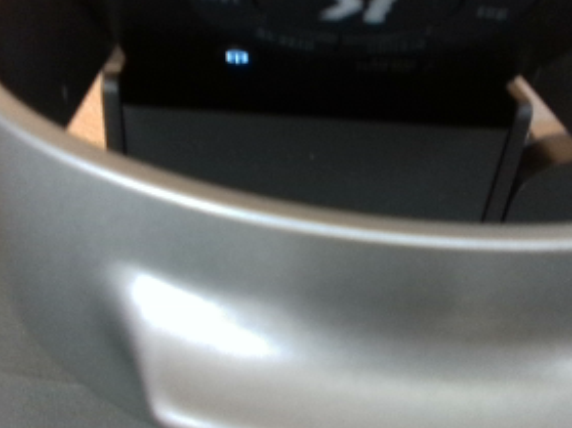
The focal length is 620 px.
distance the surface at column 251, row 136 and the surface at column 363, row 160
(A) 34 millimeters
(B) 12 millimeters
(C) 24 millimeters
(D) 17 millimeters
A
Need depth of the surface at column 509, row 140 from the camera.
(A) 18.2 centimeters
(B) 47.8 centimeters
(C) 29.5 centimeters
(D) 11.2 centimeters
A
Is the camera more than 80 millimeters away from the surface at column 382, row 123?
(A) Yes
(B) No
A
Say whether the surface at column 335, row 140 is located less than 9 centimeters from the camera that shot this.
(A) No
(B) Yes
A
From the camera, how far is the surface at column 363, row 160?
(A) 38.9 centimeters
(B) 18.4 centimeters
B
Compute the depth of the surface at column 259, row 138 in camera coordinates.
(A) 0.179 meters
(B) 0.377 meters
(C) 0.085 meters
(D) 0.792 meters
A
